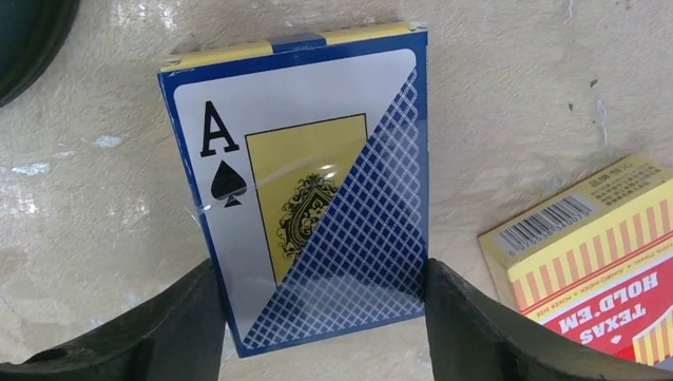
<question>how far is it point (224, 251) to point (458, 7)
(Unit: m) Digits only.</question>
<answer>0.096</answer>
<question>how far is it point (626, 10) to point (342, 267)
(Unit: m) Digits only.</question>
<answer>0.120</answer>
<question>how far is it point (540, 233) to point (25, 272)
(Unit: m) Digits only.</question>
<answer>0.167</answer>
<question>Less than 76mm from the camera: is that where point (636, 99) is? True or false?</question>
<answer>False.</answer>
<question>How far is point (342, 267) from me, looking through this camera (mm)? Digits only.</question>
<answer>134</answer>
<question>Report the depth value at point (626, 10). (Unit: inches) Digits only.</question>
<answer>5.8</answer>
